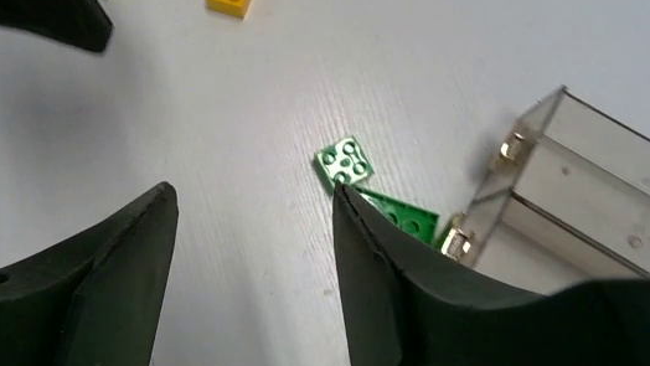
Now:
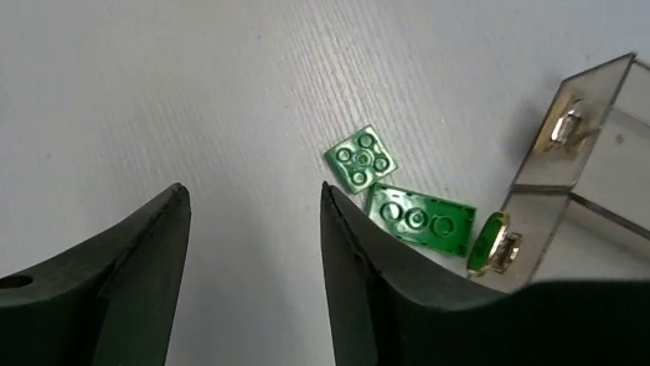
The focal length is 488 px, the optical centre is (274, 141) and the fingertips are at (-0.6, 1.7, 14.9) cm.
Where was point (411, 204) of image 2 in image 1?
[383, 207]
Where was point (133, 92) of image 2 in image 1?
[157, 98]
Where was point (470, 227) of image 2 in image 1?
[433, 230]
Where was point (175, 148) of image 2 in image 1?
[186, 146]
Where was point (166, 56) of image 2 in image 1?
[189, 70]
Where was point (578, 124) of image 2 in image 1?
[523, 145]
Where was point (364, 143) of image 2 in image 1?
[346, 150]
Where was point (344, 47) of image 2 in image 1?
[337, 75]
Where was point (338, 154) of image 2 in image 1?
[324, 159]
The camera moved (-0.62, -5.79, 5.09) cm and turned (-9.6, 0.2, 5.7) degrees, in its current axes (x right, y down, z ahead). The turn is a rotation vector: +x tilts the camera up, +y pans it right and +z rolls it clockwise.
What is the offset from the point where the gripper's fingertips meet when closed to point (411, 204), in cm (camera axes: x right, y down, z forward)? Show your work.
Match in image 1: (383, 207)
Lens distortion: small
With the camera's turn undone = (383, 207) rotated by (9.6, -0.2, -5.7) degrees = (382, 114)
Shift in y = 114 - 204 = -90 px
Pixels from centre = 114 - 141 = -27 px
Depth = (focal length * move down - pixels from centre * move ahead) / shift = (488 * (-5.79) - (-27) * 5.09) / (-90) = (-2825.52 - (-137.43)) / (-90) = -2688.09 / (-90) = 29.9 cm
Right of the camera = (x - centre x) * depth / focal length = (411 - 274) * 29.9 / 488 = 8.4 cm
Down from the camera = (y - centre y) * depth / focal length = (204 - 141) * 29.9 / 488 = 3.9 cm
Offset = (right, down, depth) - fingertips = (8.4, 3.9, 29.9) - (-0.6, 1.7, 14.9) = (9.0, 2.2, 15.0) cm
Between the fingers? no
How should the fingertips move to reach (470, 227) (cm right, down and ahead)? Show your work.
Match in image 1: (433, 230)
Lens distortion: small
With the camera's turn undone = (433, 230) rotated by (9.6, -0.2, -5.7) degrees = (433, 132)
Shift in y = 132 - 227 = -95 px
Pixels from centre = 132 - 141 = -9 px
Depth = (focal length * move down - pixels from centre * move ahead) / shift = (488 * (-5.79) - (-9) * 5.09) / (-95) = (-2825.52 - (-45.81)) / (-95) = -2779.71 / (-95) = 29.3 cm
Right of the camera = (x - centre x) * depth / focal length = (470 - 274) * 29.3 / 488 = 11.8 cm
Down from the camera = (y - centre y) * depth / focal length = (227 - 141) * 29.3 / 488 = 5.2 cm
Offset = (right, down, depth) - fingertips = (11.8, 5.2, 29.3) - (-0.6, 1.7, 14.9) = (12.4, 3.5, 14.4) cm
Between the fingers? no
